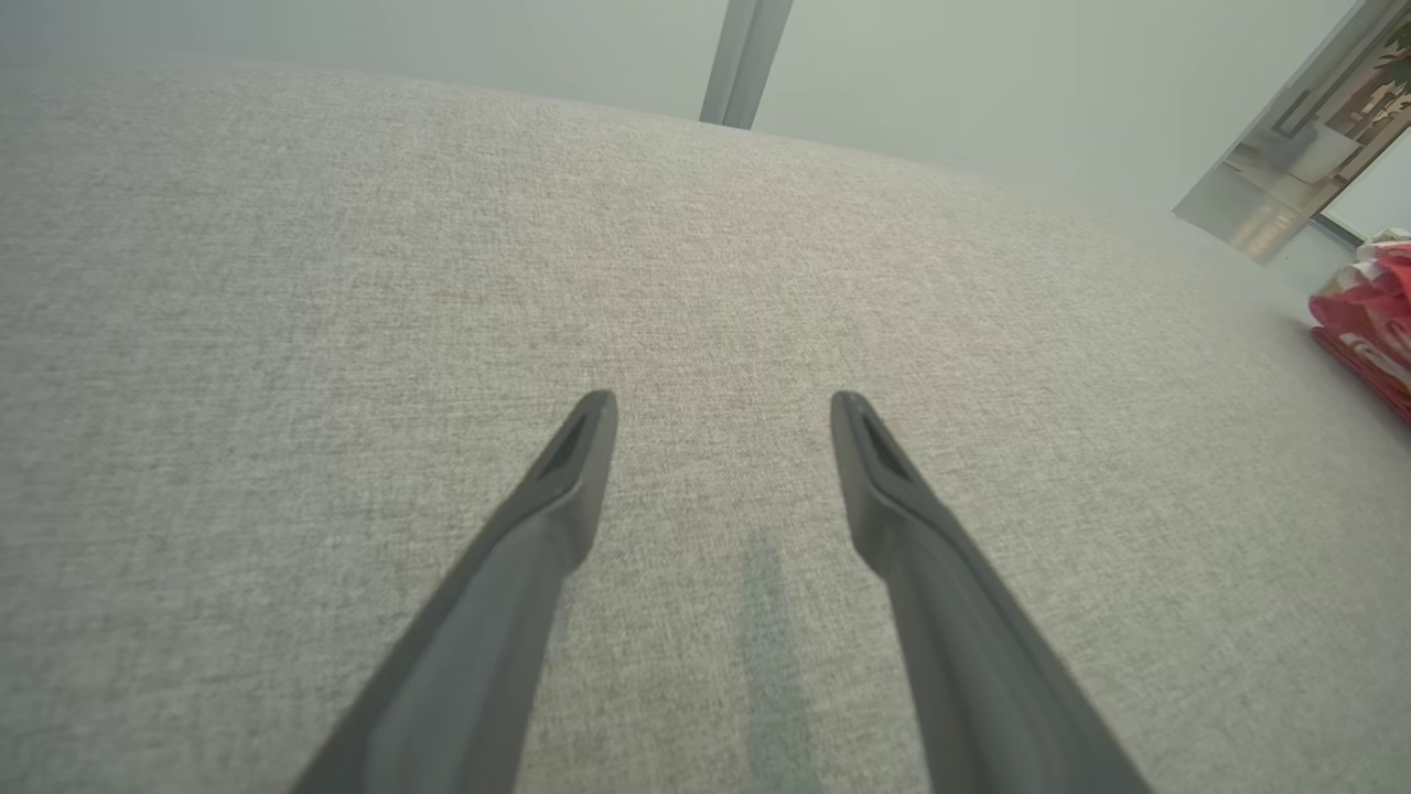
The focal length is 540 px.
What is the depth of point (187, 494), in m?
0.10
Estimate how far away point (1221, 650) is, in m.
0.15
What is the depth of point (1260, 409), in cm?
24.8
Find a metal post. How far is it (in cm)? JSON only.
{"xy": [750, 55], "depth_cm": 59.4}
